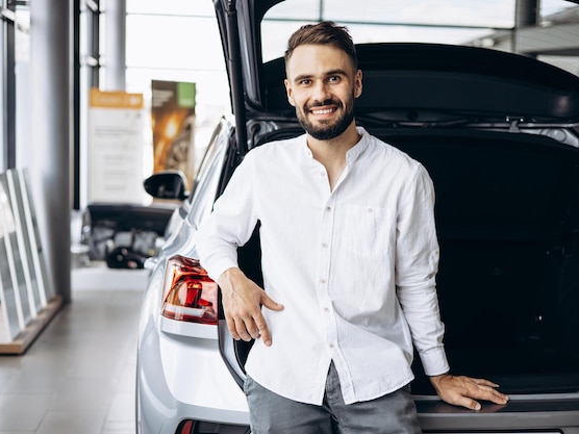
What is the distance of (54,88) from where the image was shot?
5645mm

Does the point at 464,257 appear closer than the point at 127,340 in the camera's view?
Yes

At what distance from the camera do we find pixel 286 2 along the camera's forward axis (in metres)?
2.09

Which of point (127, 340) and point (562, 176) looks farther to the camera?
point (127, 340)

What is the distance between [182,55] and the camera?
1094 centimetres

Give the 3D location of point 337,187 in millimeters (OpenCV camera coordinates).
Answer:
(106, -64, 1728)

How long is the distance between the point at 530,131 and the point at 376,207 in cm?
88

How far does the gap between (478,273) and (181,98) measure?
245 inches

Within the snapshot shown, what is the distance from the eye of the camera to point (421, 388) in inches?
74.8

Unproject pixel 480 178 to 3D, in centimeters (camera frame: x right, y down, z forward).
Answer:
(65, -13, 269)

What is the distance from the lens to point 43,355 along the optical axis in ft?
14.3

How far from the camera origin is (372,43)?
2246mm

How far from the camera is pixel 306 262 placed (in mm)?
1727

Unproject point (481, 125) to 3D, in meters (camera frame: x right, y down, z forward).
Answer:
(0.58, -0.28, 2.38)

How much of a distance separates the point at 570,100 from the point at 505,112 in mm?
202

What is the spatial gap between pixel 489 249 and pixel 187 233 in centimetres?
113

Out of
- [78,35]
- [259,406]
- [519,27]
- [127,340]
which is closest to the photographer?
[259,406]

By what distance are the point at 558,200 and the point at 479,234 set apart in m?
0.29

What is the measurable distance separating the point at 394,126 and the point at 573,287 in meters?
0.85

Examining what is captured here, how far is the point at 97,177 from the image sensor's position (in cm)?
760

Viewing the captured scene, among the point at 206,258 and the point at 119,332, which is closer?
the point at 206,258

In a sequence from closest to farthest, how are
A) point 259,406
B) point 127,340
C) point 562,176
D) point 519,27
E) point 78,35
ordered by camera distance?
point 259,406 → point 519,27 → point 562,176 → point 127,340 → point 78,35

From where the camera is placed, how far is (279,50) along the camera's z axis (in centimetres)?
219
